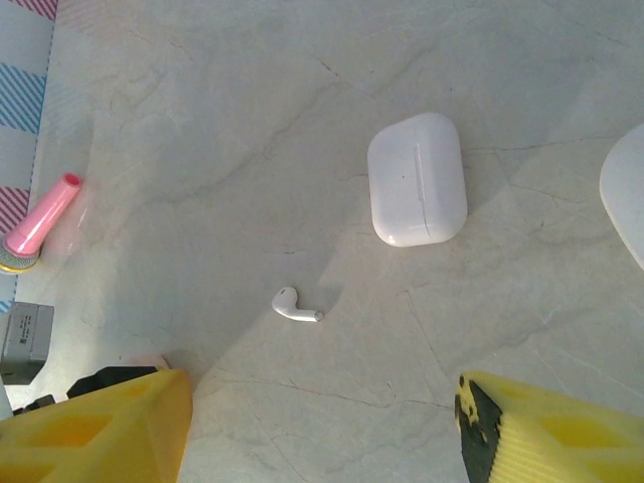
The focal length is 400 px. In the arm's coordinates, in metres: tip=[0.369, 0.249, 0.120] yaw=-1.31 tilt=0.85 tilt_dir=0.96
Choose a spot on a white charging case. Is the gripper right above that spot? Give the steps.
White charging case: pixel (417, 181)
Going straight down, the gripper lands at: (463, 349)
Gap right in the image ≈ -0.009 m
Gap up in the image ≈ 0.073 m
Image right, in the arm's axes = (cos(yaw), sin(yaw)) = (cos(-1.31), sin(-1.31)) = (0.258, -0.966)
Image up, in the arm's axes = (-sin(yaw), cos(yaw)) = (0.966, 0.258)
Move = gap right × image right + gap up × image up = -0.009 × (0.258, -0.966) + 0.073 × (0.966, 0.258) = (0.068, 0.028) m
Goal = tip + move = (0.369, 0.249) + (0.068, 0.028) = (0.437, 0.277) m
Length of the move = √(0.068² + 0.028²) = 0.074 m
Lined up (within 0.02 m)? 0.074 ≥ 0.02, so no
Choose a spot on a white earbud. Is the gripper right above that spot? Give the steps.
White earbud: pixel (285, 301)
Going straight down, the gripper lands at: (463, 349)
Gap right in the image ≈ -0.100 m
Gap up in the image ≈ 0.022 m
Image right, in the arm's axes = (cos(yaw), sin(yaw)) = (cos(-1.31), sin(-1.31)) = (0.258, -0.966)
Image up, in the arm's axes = (-sin(yaw), cos(yaw)) = (0.966, 0.258)
Move = gap right × image right + gap up × image up = -0.100 × (0.258, -0.966) + 0.022 × (0.966, 0.258) = (-0.005, 0.102) m
Goal = tip + move = (0.369, 0.249) + (-0.005, 0.102) = (0.364, 0.351) m
Length of the move = √((-0.005)² + 0.102²) = 0.102 m
Lined up (within 0.02 m)? 0.102 ≥ 0.02, so no
